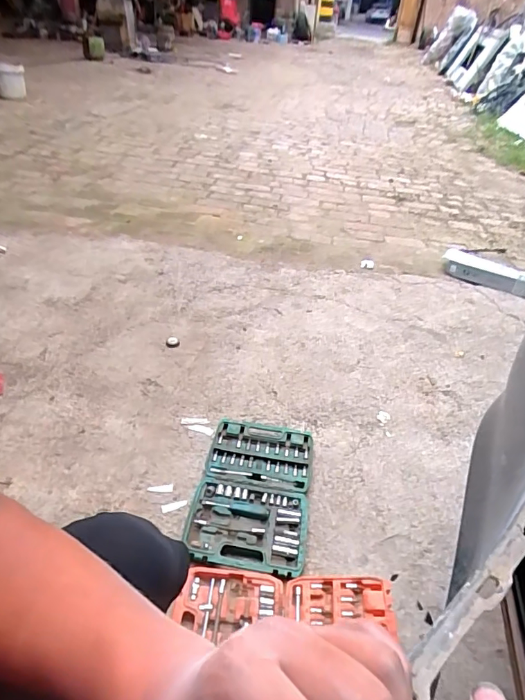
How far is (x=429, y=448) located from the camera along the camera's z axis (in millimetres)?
1214

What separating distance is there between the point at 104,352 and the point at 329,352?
2.398 ft

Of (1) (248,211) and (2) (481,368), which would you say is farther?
(1) (248,211)

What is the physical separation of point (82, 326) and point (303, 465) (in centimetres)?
89.5

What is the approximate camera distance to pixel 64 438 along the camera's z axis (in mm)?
1138

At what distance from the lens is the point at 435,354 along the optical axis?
1.58 meters

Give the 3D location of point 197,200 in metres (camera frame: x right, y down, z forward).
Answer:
(-0.368, -0.848, 2.561)

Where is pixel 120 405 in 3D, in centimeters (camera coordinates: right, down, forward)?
(-39.3, 15.4, 124.4)

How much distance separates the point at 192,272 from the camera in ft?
6.25

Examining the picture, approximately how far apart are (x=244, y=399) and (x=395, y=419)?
43.5cm

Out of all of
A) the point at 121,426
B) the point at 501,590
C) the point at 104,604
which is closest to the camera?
the point at 501,590

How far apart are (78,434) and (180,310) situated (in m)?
0.64

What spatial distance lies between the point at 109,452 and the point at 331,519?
0.56 metres

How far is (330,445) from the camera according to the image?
46.69 inches

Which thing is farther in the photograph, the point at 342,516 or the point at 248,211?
the point at 248,211

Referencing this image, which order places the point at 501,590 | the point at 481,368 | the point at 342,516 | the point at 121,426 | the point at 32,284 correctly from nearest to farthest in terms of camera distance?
the point at 501,590, the point at 342,516, the point at 121,426, the point at 481,368, the point at 32,284

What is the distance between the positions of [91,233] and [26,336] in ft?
2.83

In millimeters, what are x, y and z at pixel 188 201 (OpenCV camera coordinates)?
(-421, -848, 2573)

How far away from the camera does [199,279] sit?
1850 millimetres

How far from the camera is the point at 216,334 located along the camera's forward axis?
1.55 meters

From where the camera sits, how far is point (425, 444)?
1.22 meters

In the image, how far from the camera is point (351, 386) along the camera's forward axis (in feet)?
4.59

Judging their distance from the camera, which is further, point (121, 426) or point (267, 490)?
point (121, 426)
